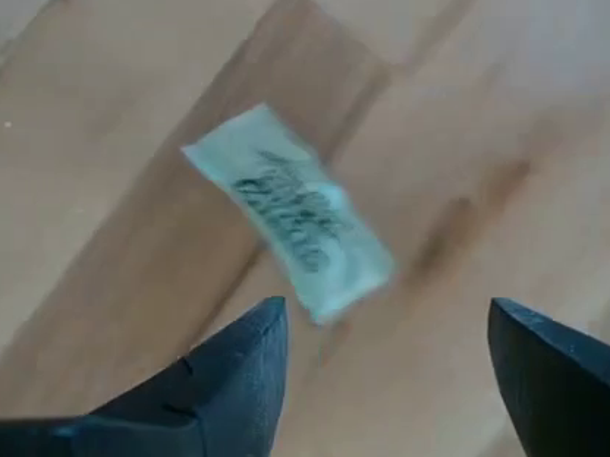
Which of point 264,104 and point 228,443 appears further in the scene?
point 264,104

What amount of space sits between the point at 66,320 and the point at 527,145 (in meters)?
0.144

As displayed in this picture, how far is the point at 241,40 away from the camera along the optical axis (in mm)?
138

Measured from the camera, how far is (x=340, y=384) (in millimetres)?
142

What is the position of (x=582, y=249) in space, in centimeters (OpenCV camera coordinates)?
(8.2, 0.6, 13.4)

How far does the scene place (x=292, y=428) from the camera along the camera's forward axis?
0.143m

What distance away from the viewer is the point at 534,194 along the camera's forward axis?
0.134 metres

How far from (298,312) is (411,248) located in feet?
0.125

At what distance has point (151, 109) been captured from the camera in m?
0.141

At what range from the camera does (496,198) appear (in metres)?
0.135

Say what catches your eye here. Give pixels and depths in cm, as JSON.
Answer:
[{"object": "thin packet", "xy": [288, 211], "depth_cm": 13.6}]

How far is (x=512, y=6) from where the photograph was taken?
0.131 m

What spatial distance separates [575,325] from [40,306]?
15.9 cm

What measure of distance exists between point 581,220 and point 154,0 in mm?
138

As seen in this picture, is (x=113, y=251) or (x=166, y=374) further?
(x=113, y=251)

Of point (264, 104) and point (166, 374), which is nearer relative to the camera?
point (166, 374)

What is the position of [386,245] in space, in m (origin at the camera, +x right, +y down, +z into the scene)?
(0.024, 0.005, 0.138)

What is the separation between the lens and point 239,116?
0.137m
